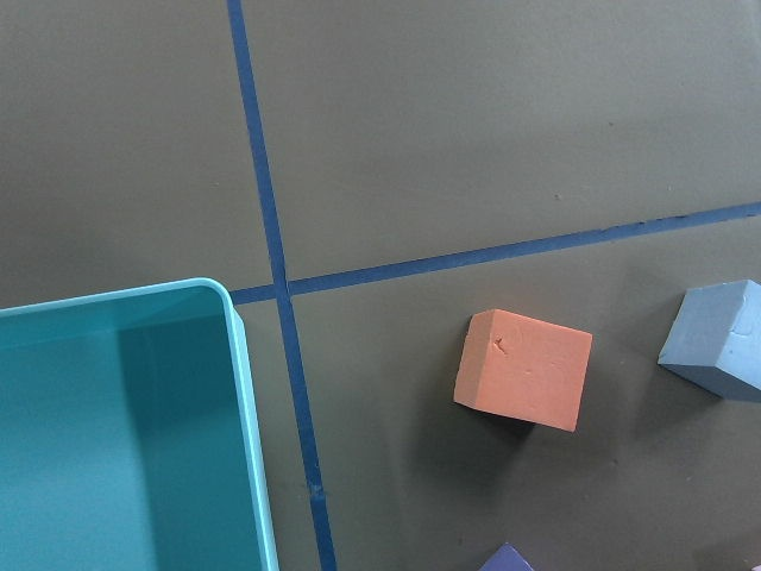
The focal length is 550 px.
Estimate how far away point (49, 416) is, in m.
0.348
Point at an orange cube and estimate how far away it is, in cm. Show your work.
Location: (524, 363)
Endpoints: (463, 354), (582, 381)
Span in pixels = sqrt((582 - 463)^2 + (381 - 354)^2) = 122 px
Real span: about 7.6 cm
Distance = focal length * real span / span in pixels = 550 * 7.6 / 122 = 34.3 cm
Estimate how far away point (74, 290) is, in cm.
35.9
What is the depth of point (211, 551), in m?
0.351
